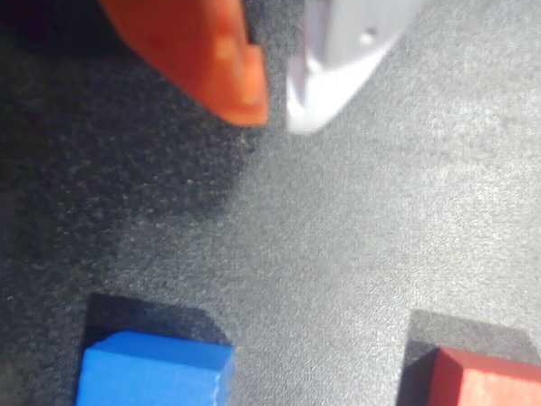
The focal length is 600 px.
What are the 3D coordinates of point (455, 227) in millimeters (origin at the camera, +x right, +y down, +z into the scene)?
(49, 7, 154)

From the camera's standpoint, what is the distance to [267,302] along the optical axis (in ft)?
0.505

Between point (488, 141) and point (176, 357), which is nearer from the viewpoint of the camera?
point (176, 357)

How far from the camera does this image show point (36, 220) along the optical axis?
0.159m

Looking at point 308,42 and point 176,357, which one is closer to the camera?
point 176,357

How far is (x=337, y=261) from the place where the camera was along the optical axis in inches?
6.07

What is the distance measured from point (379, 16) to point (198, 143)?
0.059 m

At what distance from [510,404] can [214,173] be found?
0.091 meters

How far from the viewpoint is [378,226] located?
0.507 ft

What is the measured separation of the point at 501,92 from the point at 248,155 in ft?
0.232

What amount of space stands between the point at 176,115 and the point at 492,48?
0.088m

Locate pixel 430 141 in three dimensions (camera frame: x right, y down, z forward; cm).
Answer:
(4.3, -1.6, 15.6)

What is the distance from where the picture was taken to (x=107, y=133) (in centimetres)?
16.1

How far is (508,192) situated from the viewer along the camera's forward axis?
154mm

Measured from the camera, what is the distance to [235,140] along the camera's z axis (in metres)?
0.159

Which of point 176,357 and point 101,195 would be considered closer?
point 176,357

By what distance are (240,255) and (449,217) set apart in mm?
56

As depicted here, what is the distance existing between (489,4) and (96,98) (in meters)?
0.112

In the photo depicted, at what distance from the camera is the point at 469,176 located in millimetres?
155

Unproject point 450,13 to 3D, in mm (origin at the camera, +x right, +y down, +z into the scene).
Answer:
(50, -53, 160)

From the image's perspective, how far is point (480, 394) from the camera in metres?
0.122
